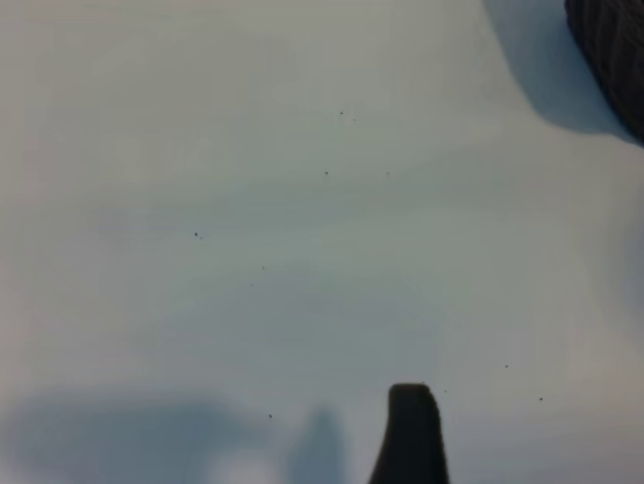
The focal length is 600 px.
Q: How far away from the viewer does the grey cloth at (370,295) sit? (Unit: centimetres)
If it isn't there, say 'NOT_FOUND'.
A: NOT_FOUND
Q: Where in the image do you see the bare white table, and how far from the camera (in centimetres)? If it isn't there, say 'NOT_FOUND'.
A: (242,191), 31.6 cm
